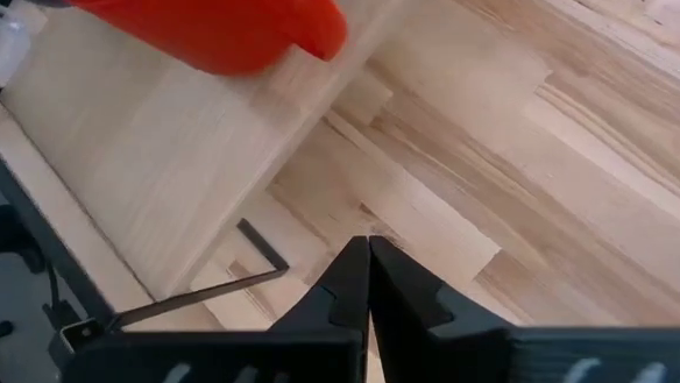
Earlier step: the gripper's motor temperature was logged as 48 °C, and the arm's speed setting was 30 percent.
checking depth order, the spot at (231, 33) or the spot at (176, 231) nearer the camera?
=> Comparing the spot at (231, 33) and the spot at (176, 231), the smaller distance from the camera belongs to the spot at (231, 33).
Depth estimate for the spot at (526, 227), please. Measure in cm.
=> The distance from the camera to the spot at (526, 227) is 27.9 cm.
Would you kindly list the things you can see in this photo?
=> I can see a red object at the top, a pale wooden board or shelf, a wood-patterned surface, a thin dark metal bracket, and the black gripper fingers.
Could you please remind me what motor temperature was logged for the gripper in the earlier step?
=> The gripper's motor temperature was logged as 48 °C.
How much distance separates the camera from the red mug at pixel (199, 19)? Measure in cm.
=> From the viewpoint of this photo, the red mug at pixel (199, 19) is 12.9 cm away.
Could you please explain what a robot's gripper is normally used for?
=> A gripper is normally used for grasping, holding and moving objects.
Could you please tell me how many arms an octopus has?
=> An octopus has eight arms.
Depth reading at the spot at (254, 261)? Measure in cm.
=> The image puts the spot at (254, 261) at a depth of 34.8 cm.
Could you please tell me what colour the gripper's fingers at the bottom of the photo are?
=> Black.
